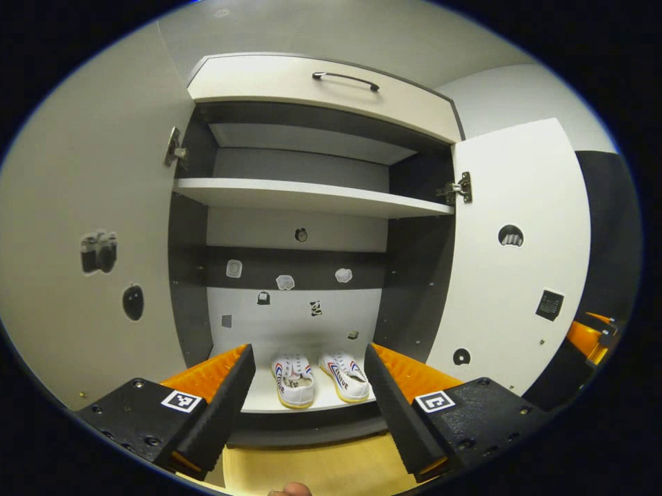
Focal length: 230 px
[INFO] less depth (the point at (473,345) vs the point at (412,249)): The point at (473,345)
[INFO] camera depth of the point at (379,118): 31.5 cm
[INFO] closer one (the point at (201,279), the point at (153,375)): The point at (153,375)
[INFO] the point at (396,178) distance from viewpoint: 59.1 cm
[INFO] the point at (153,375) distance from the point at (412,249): 56.5 cm
